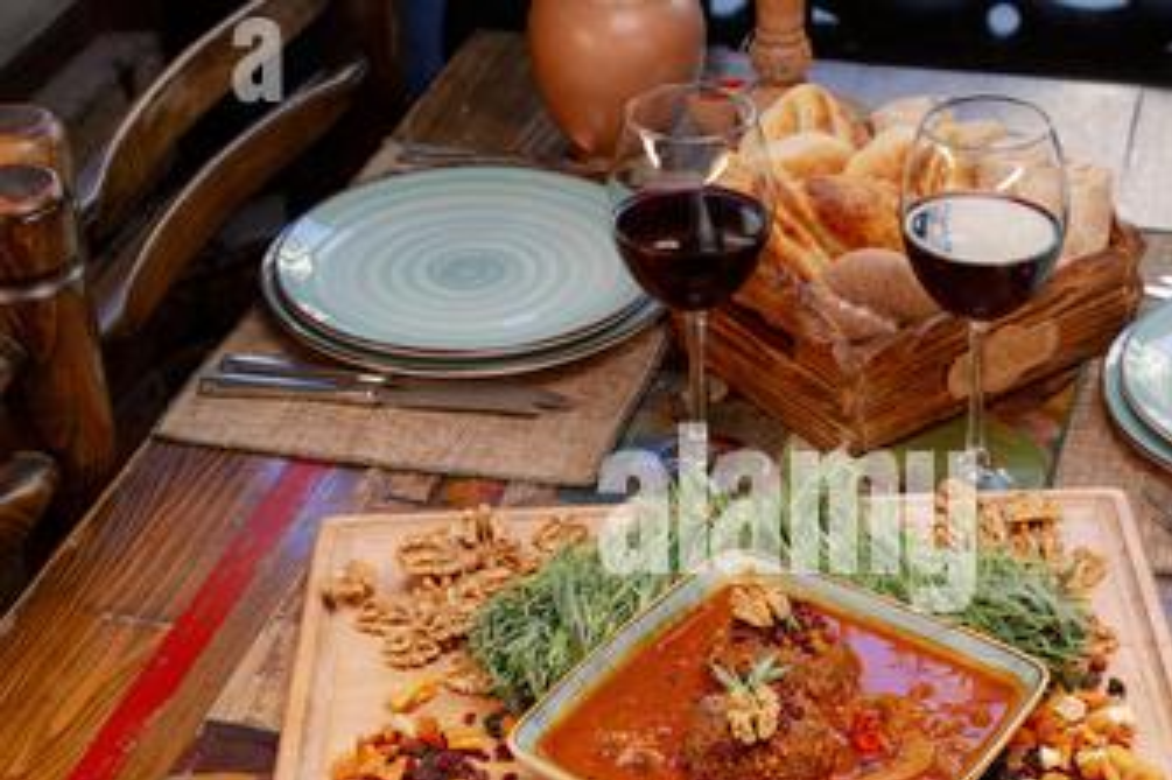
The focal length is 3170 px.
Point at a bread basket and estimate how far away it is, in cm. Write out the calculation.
Location: (876, 351)
Endpoints: (750, 281), (1117, 330)
Apparent size = √((1117 − 750)² + (330 − 281)²) = 370 px
Actual size ≈ 21.9 cm
Distance = focal length × actual size ÷ apparent size = 3170 × 21.9 ÷ 370 = 187.6 cm
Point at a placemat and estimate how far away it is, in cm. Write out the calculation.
Location: (425, 428)
Endpoints: (169, 410), (627, 414)
Apparent size = √((627 − 169)² + (414 − 410)²) = 458 px
Actual size ≈ 27.3 cm
Distance = focal length × actual size ÷ apparent size = 3170 × 27.3 ÷ 458 = 189.0 cm
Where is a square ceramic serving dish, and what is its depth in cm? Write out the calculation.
Location: (799, 589)
Endpoints: (519, 722), (1044, 687)
Apparent size = √((1044 − 519)² + (722 − 687)²) = 526 px
Actual size ≈ 27.2 cm
Distance = focal length × actual size ÷ apparent size = 3170 × 27.2 ÷ 526 = 163.9 cm
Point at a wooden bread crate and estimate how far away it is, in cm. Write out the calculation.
Location: (925, 355)
Endpoints: (746, 396), (1138, 302)
Apparent size = √((1138 − 746)² + (396 − 302)²) = 403 px
Actual size ≈ 23.8 cm
Distance = focal length × actual size ÷ apparent size = 3170 × 23.8 ÷ 403 = 187.2 cm
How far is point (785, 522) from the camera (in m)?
1.719
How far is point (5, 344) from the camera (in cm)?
177.5
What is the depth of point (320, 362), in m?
1.949
